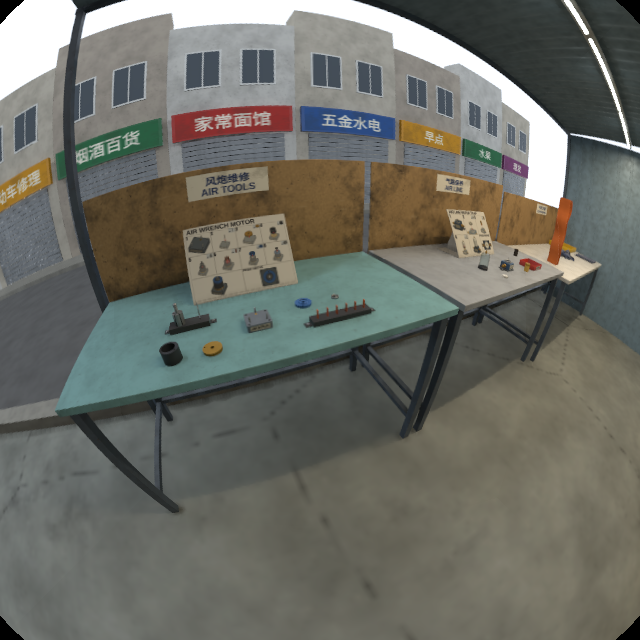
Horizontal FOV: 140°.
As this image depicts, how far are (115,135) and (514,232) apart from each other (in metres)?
9.348

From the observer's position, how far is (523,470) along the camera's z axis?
1.005m

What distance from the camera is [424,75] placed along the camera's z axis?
6.887m

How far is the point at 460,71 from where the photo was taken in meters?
7.060

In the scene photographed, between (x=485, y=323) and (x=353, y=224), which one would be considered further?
(x=485, y=323)

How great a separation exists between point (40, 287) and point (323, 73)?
10546 mm

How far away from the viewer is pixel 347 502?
103.1 centimetres

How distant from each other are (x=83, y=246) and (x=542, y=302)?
4.562m

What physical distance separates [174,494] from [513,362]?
257.5 cm

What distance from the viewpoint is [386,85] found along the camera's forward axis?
6817 mm

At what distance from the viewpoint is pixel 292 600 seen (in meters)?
0.616

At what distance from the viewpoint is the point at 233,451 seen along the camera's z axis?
1272 millimetres

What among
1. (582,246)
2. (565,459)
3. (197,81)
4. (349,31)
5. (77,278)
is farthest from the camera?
(349,31)

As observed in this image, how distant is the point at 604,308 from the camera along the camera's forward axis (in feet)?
6.763

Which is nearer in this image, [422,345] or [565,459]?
[565,459]

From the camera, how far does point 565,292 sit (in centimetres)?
258.2

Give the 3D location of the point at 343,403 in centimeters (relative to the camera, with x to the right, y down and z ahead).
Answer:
(14.7, 52.1, 157.9)

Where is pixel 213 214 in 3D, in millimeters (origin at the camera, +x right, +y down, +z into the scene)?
(-465, -461, 1021)

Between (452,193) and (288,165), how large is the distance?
1115 mm

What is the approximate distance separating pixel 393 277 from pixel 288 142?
8.147 m

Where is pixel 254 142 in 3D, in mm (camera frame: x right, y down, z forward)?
(-1996, -5409, 6574)

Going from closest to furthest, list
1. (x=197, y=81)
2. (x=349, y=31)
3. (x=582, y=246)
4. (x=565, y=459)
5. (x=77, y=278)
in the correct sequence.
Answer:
(x=565, y=459) → (x=582, y=246) → (x=77, y=278) → (x=197, y=81) → (x=349, y=31)

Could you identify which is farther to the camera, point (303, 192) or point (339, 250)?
point (339, 250)
